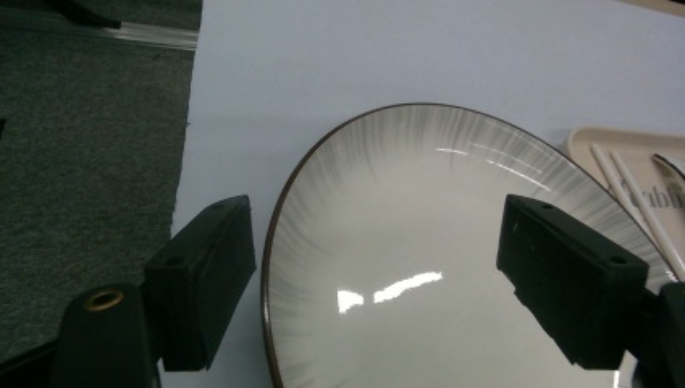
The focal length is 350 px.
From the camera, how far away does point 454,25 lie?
293 mm

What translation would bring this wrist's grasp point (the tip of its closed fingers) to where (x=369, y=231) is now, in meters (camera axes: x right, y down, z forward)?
(0.003, 0.010, 0.049)

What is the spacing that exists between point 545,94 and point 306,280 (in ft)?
0.815

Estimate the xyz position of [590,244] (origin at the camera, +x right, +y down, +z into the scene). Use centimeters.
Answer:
(5.1, 1.1, 7.2)

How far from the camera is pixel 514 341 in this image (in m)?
0.156

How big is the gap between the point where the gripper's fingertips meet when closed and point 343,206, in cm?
4.1

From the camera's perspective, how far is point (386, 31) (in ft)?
0.855

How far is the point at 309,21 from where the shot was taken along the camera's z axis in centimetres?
24.2

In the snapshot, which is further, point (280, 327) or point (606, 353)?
point (280, 327)

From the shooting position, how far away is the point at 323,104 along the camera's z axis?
0.203 m

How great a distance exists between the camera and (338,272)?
0.475 feet

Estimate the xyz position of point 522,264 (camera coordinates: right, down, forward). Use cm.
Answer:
(4.6, 1.8, 8.9)

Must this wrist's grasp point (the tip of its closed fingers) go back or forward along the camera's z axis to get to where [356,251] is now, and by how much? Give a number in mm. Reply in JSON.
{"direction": "forward", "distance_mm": 41}

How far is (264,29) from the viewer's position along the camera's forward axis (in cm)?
22.5

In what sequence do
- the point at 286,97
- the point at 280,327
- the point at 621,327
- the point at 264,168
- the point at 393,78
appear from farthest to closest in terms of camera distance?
the point at 393,78 → the point at 286,97 → the point at 264,168 → the point at 280,327 → the point at 621,327

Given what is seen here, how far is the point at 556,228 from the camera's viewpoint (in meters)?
0.079

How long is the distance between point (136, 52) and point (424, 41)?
3.467 ft

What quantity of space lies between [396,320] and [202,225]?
100 millimetres

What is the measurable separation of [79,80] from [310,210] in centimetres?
110.7

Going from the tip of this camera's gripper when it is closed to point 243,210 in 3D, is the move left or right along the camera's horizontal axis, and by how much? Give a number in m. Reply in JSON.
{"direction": "left", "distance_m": 0.035}

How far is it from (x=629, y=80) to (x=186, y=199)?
0.393m

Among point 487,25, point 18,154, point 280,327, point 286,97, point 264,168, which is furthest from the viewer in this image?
point 18,154

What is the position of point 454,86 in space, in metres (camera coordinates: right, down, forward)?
(0.079, -0.076, 0.246)

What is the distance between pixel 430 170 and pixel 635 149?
7.47 inches

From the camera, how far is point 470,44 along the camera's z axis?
283 millimetres

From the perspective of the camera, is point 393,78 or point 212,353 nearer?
point 212,353

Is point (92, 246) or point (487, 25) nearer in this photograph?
point (487, 25)
